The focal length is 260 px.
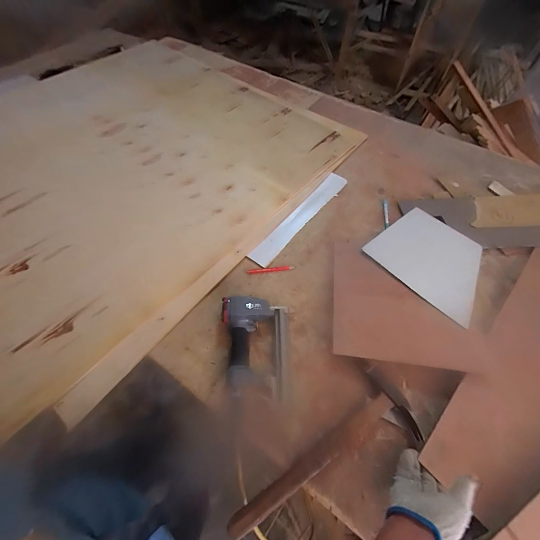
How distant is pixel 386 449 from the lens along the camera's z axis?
46.2 centimetres

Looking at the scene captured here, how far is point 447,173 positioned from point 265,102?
0.730 metres

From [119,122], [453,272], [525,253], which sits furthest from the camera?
[119,122]

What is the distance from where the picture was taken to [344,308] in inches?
24.19

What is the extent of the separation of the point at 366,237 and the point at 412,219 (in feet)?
0.486

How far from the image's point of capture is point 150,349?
1.924 ft

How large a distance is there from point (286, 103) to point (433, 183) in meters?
0.625

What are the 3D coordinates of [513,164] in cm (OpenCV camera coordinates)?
(83.5, -36.2, 89.3)

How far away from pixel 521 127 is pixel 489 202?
0.643 m

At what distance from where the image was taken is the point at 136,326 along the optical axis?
2.007ft

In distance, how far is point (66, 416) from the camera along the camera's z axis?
52.2cm

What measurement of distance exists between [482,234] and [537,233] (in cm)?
15.4

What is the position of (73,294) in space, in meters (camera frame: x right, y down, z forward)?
(-0.508, 0.064, 0.671)

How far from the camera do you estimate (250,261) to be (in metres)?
0.701

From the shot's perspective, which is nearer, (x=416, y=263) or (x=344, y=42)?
(x=416, y=263)

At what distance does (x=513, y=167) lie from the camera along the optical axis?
2.916 feet

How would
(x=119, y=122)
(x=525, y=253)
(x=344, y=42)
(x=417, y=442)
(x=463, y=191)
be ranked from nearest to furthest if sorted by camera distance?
(x=417, y=442) → (x=525, y=253) → (x=463, y=191) → (x=119, y=122) → (x=344, y=42)

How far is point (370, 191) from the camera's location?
822 mm

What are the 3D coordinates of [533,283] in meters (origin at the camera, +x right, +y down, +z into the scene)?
(0.667, 0.034, 0.657)

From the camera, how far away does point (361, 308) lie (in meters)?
0.612

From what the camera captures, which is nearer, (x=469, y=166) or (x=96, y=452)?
(x=96, y=452)

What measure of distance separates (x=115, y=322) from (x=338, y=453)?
0.556 meters

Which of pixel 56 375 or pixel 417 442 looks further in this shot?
pixel 56 375
